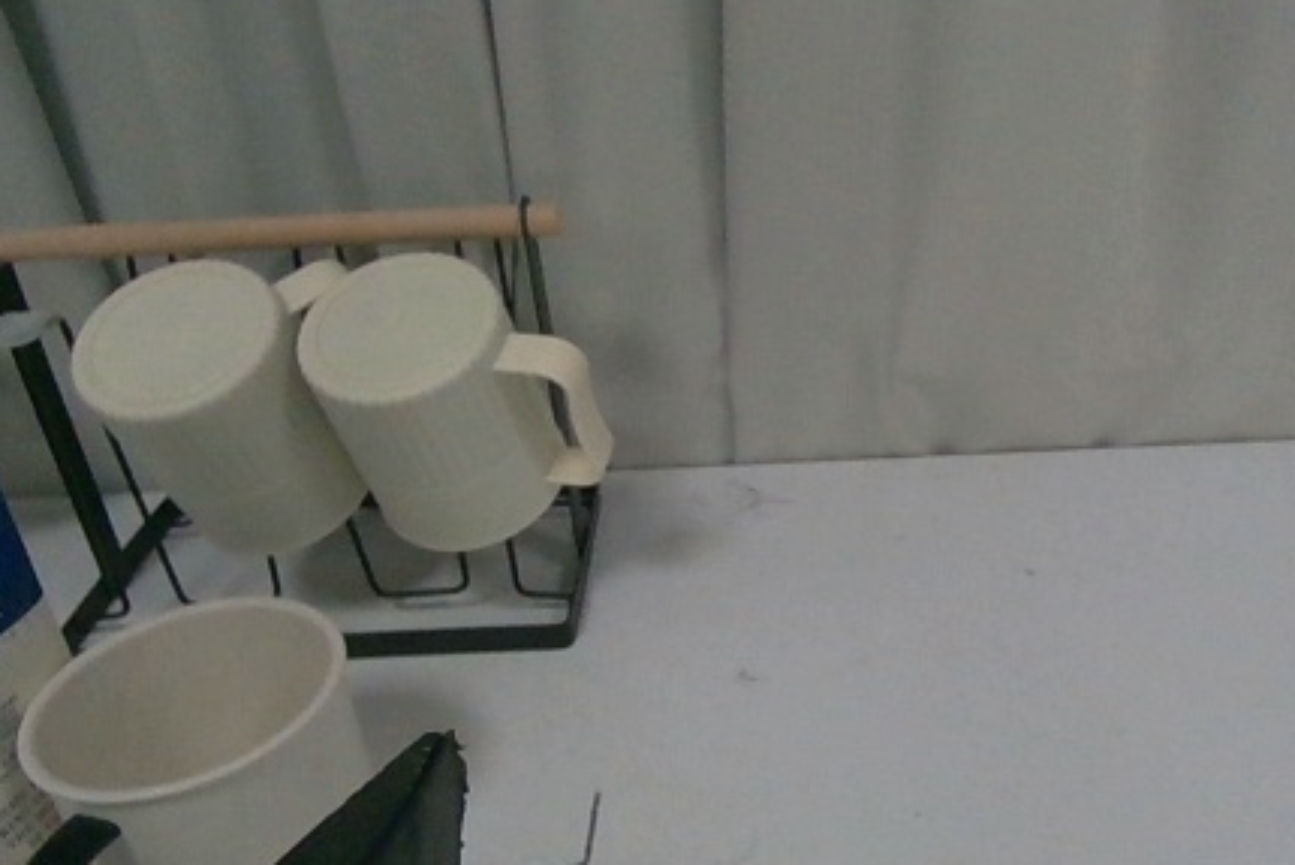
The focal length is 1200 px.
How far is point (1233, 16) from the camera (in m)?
0.510
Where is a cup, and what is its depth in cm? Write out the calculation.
Position in the image: (417, 363)
Edge pixels: (381, 260), (533, 520)
Span in the image = √((533 - 381)² + (520 - 260)²) = 301 px
Real span ≈ 11.7 cm
Depth = focal length × real span / span in the image = 1200 × 11.7 / 301 = 46.6 cm
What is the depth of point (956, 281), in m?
0.585
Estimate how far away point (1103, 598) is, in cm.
54.9
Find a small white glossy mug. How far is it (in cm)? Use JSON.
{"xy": [200, 733], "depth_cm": 42.0}
